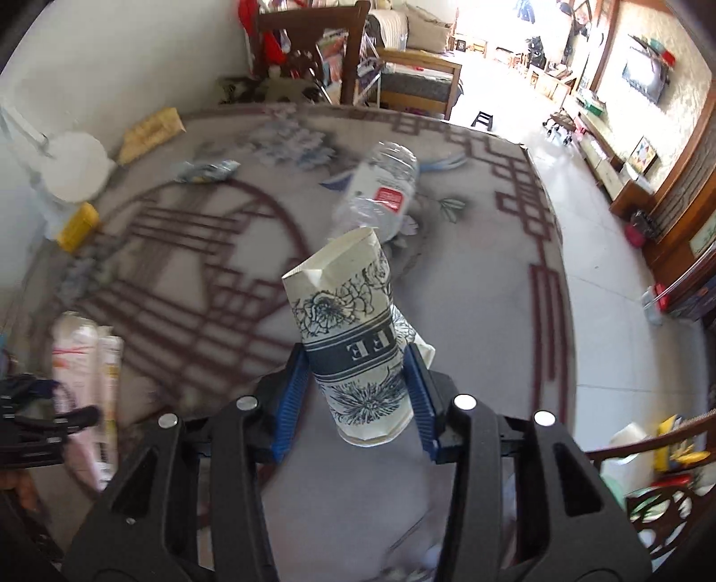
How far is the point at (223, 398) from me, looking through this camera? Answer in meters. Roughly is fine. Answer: 0.18 m
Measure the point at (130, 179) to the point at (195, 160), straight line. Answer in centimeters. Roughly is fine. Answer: 15 cm
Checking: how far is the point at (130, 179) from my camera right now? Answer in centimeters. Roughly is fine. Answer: 34 cm
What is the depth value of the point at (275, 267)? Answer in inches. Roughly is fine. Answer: 10 in
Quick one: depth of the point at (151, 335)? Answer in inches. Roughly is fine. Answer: 8 in
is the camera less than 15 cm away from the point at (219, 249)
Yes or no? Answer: No
